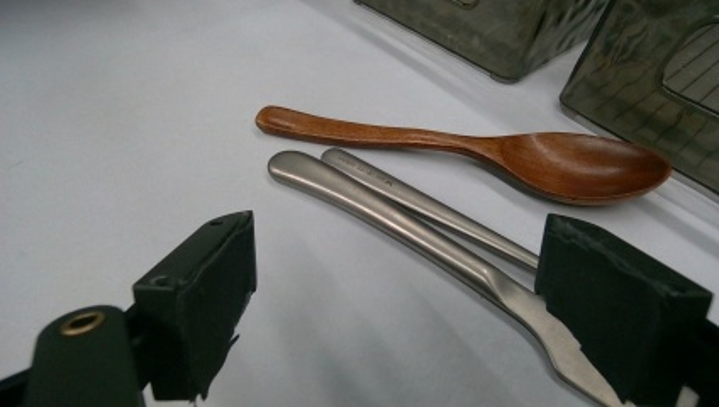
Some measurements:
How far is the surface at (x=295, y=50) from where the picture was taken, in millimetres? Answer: 236
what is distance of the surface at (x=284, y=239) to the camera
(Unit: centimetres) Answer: 14.8
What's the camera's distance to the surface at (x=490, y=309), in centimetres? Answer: 13.0
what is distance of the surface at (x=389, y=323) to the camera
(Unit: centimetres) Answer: 12.7
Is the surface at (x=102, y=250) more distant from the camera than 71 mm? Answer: Yes.
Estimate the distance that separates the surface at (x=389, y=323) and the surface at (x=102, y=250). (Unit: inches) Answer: 4.6
